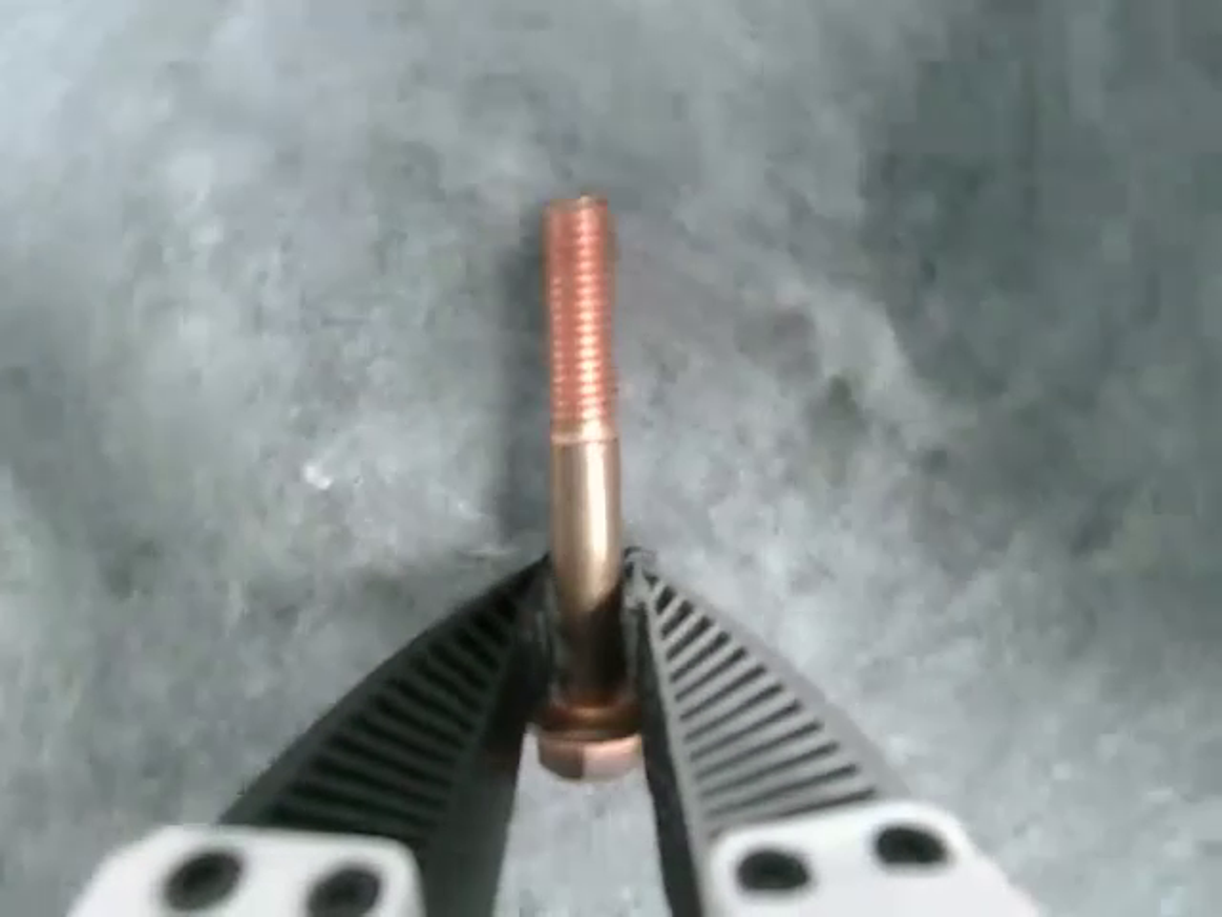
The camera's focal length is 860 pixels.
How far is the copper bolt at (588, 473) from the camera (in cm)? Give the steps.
Real size ≈ 7.7 cm
Edge pixels: (588, 197), (588, 774)
Size in the image = 774 − 197 = 577 px
Distance from the camera = focal length × real size ÷ size in the image = 860 × 7.7 ÷ 577 = 11.5 cm
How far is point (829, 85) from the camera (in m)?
0.108
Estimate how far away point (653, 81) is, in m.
0.109
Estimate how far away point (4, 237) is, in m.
0.125
